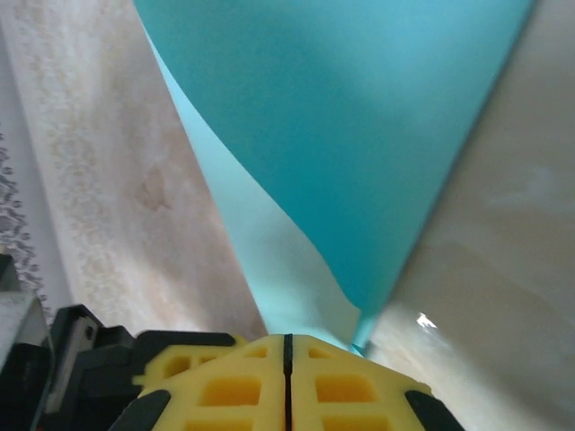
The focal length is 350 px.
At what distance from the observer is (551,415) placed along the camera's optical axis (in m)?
0.076

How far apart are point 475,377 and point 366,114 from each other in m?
0.072

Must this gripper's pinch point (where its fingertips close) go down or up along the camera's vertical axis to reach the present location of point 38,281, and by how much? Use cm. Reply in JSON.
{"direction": "down", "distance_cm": 8.0}

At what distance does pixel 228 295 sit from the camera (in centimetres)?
17.6

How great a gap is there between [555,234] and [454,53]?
42 mm

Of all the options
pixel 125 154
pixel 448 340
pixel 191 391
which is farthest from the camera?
pixel 125 154

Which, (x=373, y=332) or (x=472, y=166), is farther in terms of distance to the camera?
(x=373, y=332)

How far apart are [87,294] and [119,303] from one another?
7.44 inches

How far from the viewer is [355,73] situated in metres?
0.093

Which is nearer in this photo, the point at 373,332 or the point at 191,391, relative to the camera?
the point at 191,391

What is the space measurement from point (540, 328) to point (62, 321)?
0.539 ft

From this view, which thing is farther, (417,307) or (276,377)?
(417,307)

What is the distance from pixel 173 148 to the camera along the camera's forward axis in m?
0.186

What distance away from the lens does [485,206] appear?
7.7cm

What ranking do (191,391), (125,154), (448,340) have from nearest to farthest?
(191,391) < (448,340) < (125,154)

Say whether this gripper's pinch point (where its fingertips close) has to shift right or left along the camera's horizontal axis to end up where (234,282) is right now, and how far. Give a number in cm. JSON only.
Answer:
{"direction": "left", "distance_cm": 2.6}

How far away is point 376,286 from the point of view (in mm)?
101

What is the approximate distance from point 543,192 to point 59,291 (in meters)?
0.782

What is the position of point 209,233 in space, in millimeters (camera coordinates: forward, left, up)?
(176, 39, -7)

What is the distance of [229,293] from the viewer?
175mm

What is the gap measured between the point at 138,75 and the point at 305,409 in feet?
0.661

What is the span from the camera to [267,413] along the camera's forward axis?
0.057m

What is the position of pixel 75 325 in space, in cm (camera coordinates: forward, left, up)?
(14.8, 9.0, -4.5)

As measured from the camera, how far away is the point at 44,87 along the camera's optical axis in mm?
418

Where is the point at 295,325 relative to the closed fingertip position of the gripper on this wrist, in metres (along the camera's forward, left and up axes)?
(0.044, -0.002, -0.006)

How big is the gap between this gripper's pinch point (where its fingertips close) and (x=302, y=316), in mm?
39

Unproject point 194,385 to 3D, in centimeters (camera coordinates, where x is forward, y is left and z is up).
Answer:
(6.6, 1.7, -3.1)
